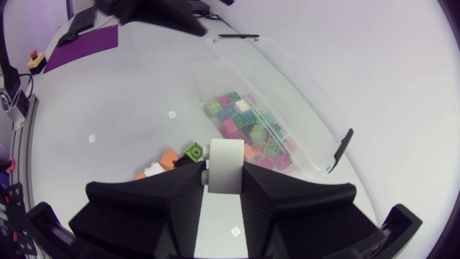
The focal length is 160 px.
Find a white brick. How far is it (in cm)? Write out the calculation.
Location: (224, 165)
Edges: (222, 193), (223, 138)
Size in pixels = √((223 − 222)² + (193 − 138)²) = 55 px
Real size ≈ 3.1 cm
Depth = focal length × real size ÷ size in pixels = 160 × 3.1 ÷ 55 = 9.0 cm
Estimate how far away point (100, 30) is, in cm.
50.7
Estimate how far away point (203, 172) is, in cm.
8.8
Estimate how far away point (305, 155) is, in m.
0.167
